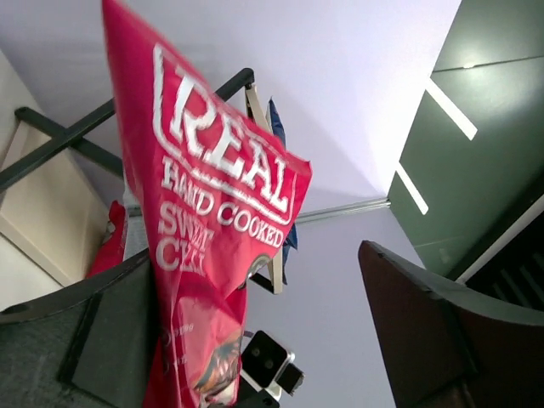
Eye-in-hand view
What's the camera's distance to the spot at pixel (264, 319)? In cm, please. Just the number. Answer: 99.7
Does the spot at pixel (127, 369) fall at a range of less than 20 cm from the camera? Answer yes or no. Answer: yes
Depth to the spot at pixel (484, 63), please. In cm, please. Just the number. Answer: 98.2
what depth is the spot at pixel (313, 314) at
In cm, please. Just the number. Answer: 99.9
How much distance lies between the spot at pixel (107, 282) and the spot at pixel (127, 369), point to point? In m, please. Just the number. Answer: 0.030
